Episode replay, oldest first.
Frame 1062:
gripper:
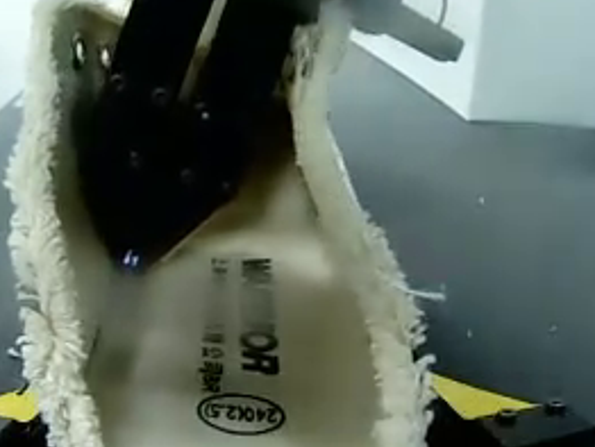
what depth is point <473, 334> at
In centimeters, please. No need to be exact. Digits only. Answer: 15
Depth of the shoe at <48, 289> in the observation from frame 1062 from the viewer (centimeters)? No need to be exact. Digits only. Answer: 8
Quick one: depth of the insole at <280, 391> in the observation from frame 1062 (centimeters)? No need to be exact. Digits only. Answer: 10
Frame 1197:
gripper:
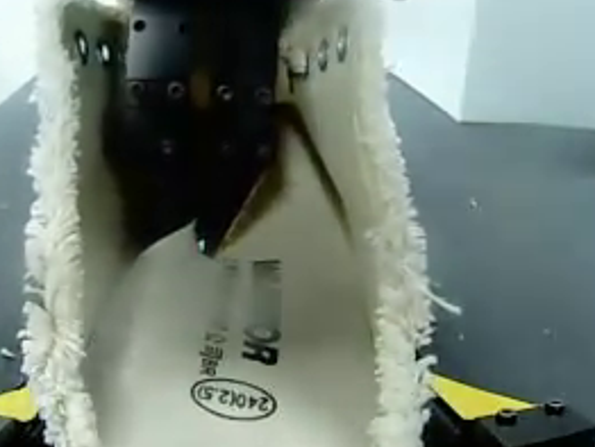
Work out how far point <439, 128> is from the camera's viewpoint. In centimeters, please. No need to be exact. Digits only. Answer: 33
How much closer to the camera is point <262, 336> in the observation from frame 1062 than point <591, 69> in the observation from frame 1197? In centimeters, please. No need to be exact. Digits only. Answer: 23
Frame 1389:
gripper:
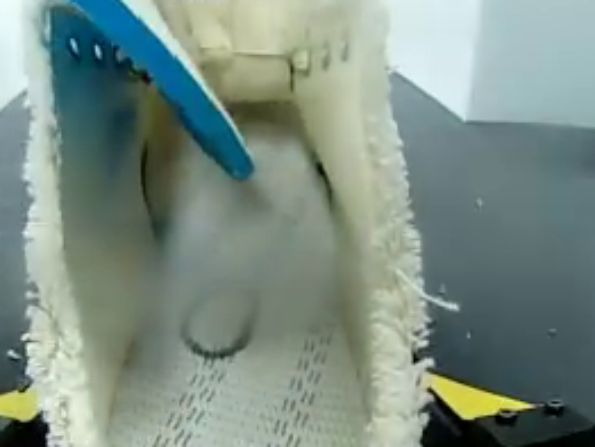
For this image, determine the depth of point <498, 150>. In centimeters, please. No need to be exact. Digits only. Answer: 30
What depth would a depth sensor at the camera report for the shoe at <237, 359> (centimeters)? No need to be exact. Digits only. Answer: 12
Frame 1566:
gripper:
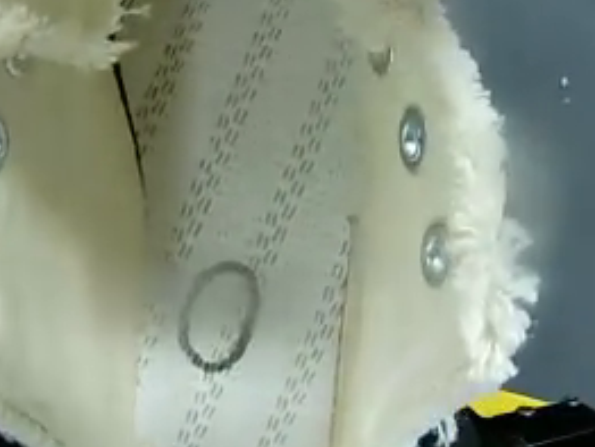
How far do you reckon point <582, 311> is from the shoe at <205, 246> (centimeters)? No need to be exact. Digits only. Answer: 15
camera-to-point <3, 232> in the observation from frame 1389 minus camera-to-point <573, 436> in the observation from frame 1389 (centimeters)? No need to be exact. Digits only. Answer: 12
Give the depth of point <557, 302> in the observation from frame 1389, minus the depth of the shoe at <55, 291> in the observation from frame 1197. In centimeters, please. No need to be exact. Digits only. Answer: 9
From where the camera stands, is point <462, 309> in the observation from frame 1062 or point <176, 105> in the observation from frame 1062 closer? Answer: point <176, 105> in the observation from frame 1062
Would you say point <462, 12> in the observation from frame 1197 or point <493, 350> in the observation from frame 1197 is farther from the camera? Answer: point <462, 12> in the observation from frame 1197
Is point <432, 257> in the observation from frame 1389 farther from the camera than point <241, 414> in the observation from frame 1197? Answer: Yep
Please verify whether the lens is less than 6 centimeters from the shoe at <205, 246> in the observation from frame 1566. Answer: Nope
